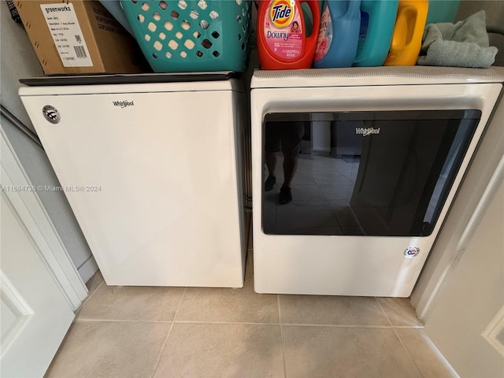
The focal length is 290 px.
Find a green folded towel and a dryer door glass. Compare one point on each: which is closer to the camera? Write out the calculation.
Green folded towel: pixel (457, 44), depth: about 91.9 cm
Dryer door glass: pixel (361, 171), depth: about 101.6 cm
Compare the depths: 91.9 < 101.6
Closer: green folded towel
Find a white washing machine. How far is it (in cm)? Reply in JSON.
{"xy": [151, 173], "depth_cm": 109.2}
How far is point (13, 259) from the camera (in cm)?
101.3
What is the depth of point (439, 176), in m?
1.007
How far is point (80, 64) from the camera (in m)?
1.045
